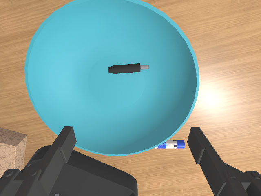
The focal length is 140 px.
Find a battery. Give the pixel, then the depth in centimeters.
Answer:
(172, 144), 23.5 centimeters

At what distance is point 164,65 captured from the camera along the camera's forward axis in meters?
0.174

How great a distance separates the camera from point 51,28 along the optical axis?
13.3 centimetres

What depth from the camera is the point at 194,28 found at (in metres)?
0.167

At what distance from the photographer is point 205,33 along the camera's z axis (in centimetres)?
16.9

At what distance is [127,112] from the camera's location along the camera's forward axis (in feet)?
0.706

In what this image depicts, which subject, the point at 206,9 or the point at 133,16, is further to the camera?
the point at 206,9

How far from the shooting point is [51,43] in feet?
0.483

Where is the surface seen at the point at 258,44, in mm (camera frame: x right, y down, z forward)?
(158, -66, 175)

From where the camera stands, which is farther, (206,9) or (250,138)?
(250,138)

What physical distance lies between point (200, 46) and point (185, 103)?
73 mm

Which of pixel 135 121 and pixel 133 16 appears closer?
pixel 133 16

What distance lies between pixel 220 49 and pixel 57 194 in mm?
409

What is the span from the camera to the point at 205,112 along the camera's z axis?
8.72 inches

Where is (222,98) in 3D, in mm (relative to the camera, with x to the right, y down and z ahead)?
(136, 0, 210)

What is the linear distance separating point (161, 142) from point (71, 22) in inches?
6.89

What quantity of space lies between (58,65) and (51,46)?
2.5cm

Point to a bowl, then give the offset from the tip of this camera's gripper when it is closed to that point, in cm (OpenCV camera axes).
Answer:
(103, 96), offset (-4.0, -3.6, 6.8)

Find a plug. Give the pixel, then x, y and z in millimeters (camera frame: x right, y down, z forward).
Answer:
[127, 68], at (-4, -35, 173)

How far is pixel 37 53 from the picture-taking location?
0.474 feet
